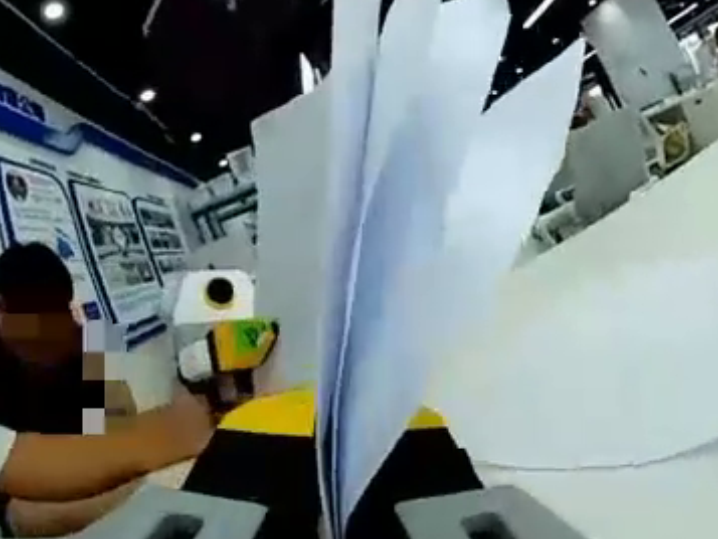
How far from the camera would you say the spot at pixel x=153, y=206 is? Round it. 3.8 m
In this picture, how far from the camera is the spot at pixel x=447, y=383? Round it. 0.3 m
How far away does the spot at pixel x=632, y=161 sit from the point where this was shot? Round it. 1.6 m
